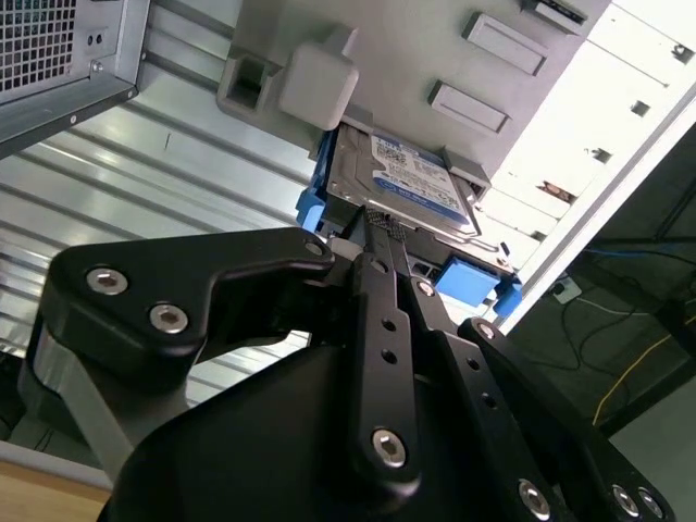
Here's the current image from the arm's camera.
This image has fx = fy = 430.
Is the surface at (346, 218) farther from the camera than the surface at (650, 359), or is it the other way around?
Answer: the surface at (650, 359)
distance camera the surface at (285, 198)
Write numbers in words.
Answer: thirty-seven centimetres
Distance of the disk at pixel (408, 181) from the lens? Write numbers in words.
Answer: twenty-five centimetres
Which is the far one, the surface at (471, 234) or the surface at (534, 163)?
Answer: the surface at (534, 163)
